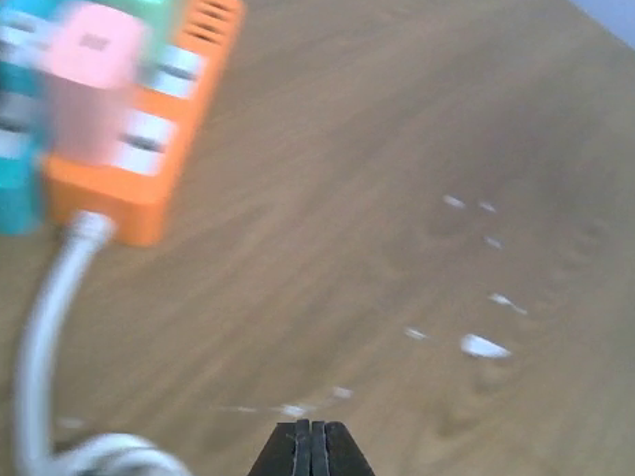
[request] Turn the image upside down: which of the orange strip or the pink charger would now appear lower?
[reply] the pink charger
[request] For a loop over y counting up from 0 in top-left-origin pixel coordinates, which is reached first, the pink charger or the orange strip?
[reply] the pink charger
[request] Panning which way, right or left, would be sensible if you want the pink charger centred in the shot?
[reply] left
[request] Would the orange strip survive a crop that discards the right half of the image?
[reply] yes
[request] To set a cup down right next to the orange strip, which side of the image should it go on, left or right?
[reply] left
